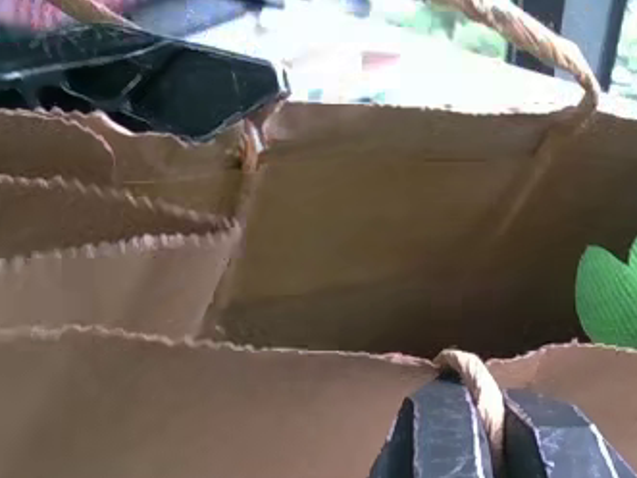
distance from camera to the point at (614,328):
7.1 in.
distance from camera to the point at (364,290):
7.7 in.
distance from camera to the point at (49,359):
4.1 in.
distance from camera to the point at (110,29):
7.2 in.
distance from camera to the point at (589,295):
7.3 in.
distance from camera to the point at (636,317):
6.9 in.
